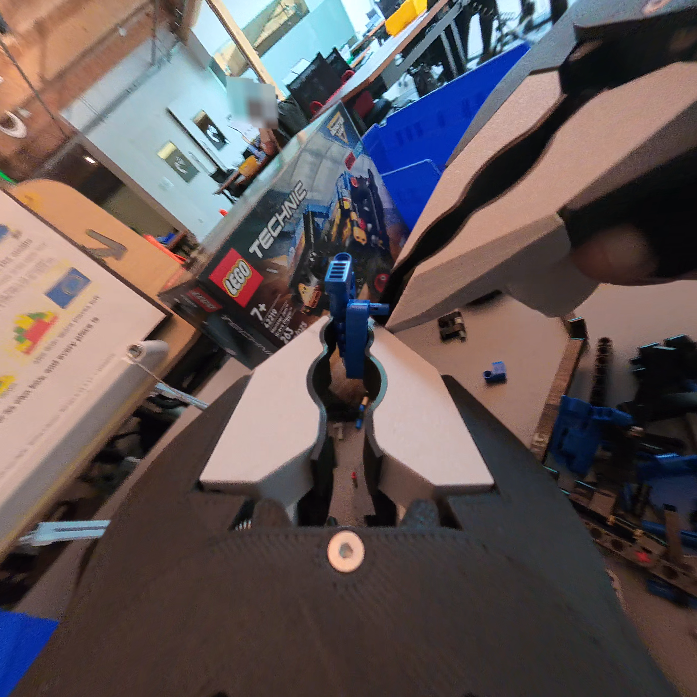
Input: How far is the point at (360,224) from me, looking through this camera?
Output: roughly 31 cm
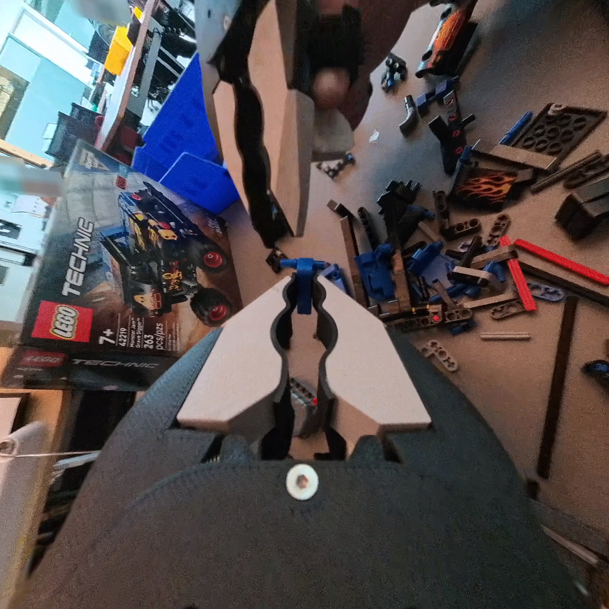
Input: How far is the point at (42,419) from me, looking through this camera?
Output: roughly 21 cm
